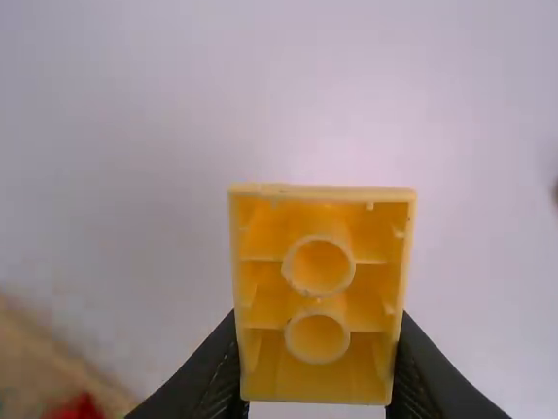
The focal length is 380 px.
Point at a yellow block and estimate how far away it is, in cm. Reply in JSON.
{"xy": [322, 292], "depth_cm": 7.1}
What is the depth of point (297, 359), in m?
0.080
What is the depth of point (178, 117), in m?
0.243
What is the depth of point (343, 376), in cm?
7.9
